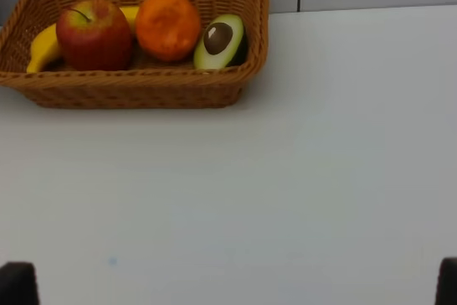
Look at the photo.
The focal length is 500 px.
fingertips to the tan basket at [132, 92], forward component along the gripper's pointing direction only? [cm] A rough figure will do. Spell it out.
Forty-one centimetres
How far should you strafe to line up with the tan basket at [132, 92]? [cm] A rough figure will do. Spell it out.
Left ten centimetres
